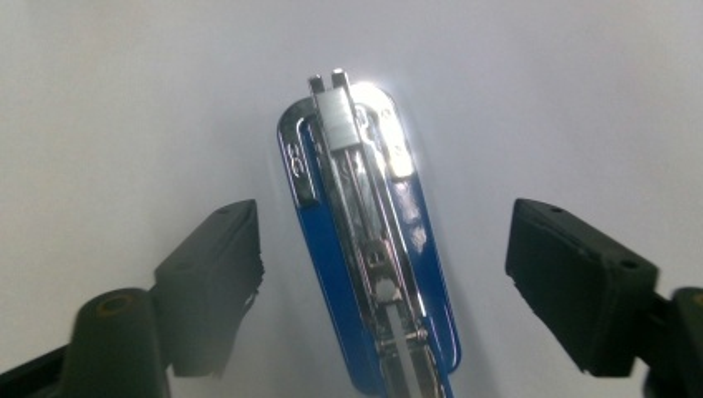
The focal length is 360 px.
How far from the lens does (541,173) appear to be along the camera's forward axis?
16.9cm

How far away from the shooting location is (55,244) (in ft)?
0.561

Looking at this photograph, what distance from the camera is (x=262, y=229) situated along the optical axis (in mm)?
169

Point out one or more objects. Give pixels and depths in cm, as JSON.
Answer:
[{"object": "stapler", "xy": [385, 249], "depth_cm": 13.6}]

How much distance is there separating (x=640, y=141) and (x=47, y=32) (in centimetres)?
30.4

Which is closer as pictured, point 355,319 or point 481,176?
point 355,319

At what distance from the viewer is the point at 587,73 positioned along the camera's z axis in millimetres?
175

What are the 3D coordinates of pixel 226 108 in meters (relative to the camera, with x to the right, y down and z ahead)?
(-0.062, -0.045, 0.179)

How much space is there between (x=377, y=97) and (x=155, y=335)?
0.130 meters

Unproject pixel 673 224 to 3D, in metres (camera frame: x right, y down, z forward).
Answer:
(0.147, 0.012, 0.163)

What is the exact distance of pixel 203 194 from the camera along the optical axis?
172 millimetres

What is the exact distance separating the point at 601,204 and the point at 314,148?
0.440ft

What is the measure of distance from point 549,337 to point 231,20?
21.6 centimetres

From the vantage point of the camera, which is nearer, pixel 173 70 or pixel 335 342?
pixel 335 342

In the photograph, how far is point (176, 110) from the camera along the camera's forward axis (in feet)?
0.588

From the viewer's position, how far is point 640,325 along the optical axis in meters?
0.066

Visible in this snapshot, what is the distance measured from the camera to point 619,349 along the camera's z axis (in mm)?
68
